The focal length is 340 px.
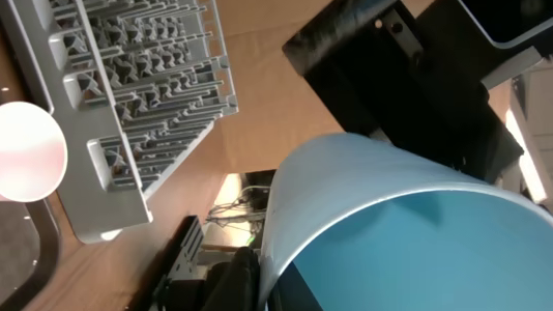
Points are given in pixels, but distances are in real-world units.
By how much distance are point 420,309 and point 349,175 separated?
66 mm

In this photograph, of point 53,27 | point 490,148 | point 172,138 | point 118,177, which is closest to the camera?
point 490,148

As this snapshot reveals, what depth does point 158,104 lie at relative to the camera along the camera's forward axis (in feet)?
1.955

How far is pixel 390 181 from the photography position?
68 mm

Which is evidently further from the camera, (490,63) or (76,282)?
(76,282)

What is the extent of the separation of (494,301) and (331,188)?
0.210 ft

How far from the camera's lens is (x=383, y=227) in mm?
132

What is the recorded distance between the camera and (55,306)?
352 millimetres

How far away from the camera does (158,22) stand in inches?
24.80

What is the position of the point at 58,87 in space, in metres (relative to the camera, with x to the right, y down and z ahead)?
(-0.221, -0.069, 0.325)

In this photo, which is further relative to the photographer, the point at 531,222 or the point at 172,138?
the point at 172,138

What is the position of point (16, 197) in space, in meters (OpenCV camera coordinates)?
(-0.188, 0.030, 0.232)

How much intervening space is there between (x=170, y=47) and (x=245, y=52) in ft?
0.888

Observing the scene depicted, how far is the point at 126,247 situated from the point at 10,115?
301 millimetres

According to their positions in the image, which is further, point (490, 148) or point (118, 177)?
point (118, 177)

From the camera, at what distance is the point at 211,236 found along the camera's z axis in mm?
2696

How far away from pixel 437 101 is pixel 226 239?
9.261 feet

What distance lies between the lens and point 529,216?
7.8 centimetres

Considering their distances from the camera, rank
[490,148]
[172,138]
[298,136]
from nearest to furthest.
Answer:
[490,148]
[172,138]
[298,136]

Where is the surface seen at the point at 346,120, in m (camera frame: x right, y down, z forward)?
(0.040, -0.020, 0.195)

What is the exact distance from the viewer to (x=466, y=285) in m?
0.107

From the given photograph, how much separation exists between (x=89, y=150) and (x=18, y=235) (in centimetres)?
10.4

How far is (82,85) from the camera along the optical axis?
335 millimetres
